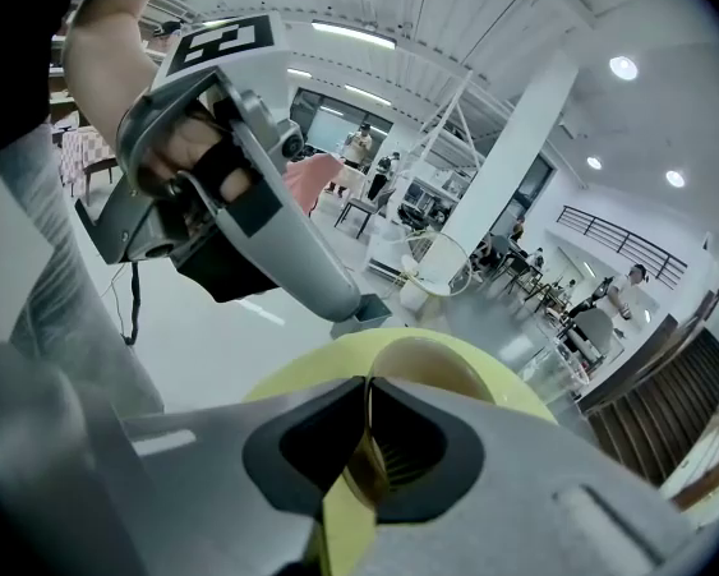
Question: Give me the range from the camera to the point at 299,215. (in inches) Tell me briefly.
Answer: Estimated at 3.1 inches.

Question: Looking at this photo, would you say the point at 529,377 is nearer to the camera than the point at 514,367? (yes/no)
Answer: Yes.

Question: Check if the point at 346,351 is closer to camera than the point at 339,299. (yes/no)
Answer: No.

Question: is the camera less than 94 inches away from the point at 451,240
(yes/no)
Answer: Yes.

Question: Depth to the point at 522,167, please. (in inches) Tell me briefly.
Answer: About 38.6 inches from the camera.

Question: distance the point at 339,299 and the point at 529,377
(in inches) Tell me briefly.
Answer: Roughly 13.1 inches.

